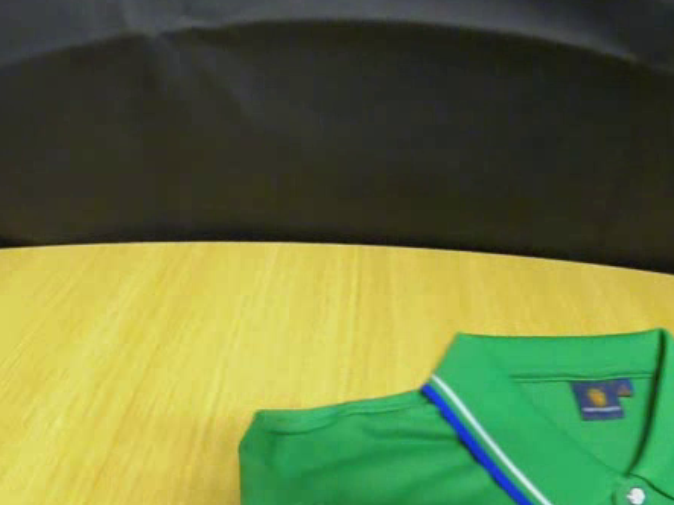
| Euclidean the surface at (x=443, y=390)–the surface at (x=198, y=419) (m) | 0.11 |
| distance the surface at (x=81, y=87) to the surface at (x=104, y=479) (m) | 0.27 |
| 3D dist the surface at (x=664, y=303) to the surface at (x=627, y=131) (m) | 0.13 |
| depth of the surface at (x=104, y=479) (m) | 0.16 |
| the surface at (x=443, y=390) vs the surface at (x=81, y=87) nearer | surface at (x=443, y=390) |
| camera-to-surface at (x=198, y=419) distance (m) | 0.19 |
